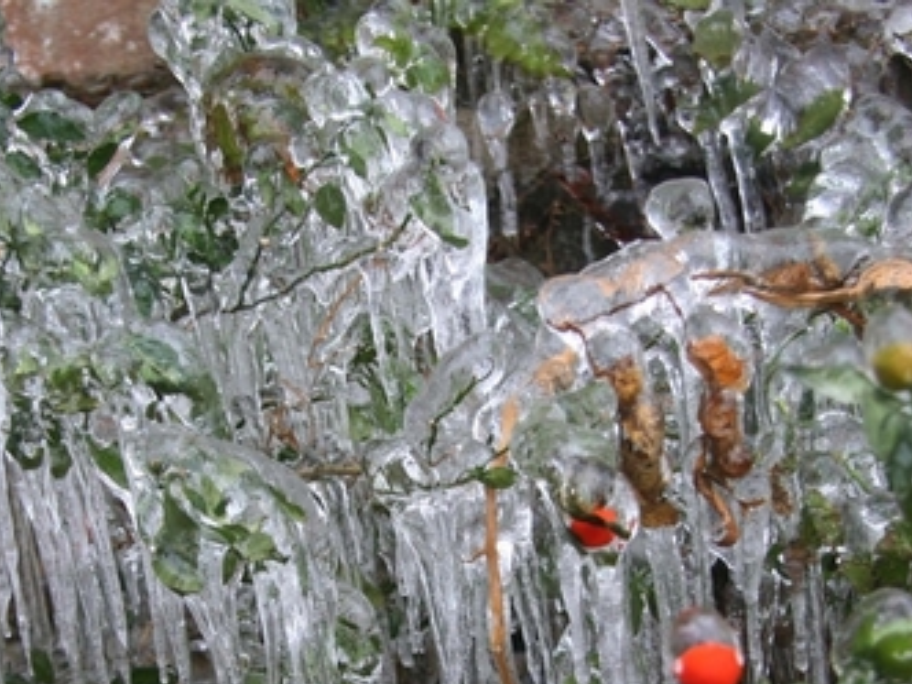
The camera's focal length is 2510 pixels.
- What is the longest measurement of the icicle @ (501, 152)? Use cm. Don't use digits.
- five centimetres
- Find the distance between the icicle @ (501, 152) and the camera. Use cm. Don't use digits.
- eighty-seven centimetres
